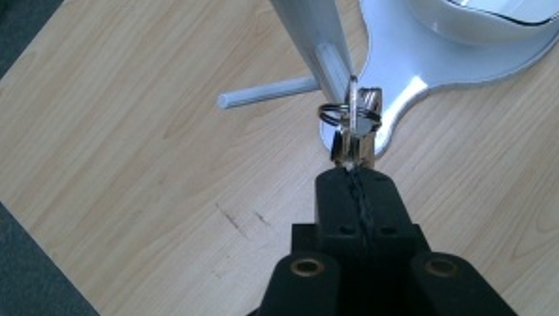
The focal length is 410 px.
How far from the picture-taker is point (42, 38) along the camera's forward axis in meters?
0.431

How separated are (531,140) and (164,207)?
311 mm

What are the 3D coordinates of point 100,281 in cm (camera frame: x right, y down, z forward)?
(-16.3, 11.3, 38.0)

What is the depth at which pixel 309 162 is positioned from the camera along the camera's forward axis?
0.344 metres

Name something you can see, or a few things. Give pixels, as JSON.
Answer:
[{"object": "keys", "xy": [352, 126]}]

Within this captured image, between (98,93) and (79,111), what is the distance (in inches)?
1.03

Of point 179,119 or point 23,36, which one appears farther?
point 23,36

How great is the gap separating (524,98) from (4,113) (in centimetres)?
48.2

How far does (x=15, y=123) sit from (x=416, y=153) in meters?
0.387

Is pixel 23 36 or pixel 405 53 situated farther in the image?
pixel 23 36

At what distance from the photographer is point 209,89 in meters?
0.377

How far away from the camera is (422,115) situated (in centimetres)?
32.6

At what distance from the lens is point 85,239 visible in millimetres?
389

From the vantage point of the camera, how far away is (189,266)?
360 millimetres

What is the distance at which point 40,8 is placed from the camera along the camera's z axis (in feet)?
3.900

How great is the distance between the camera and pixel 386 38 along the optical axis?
0.329m

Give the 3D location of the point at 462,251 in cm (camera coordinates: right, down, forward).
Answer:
(14.2, 7.2, 30.4)
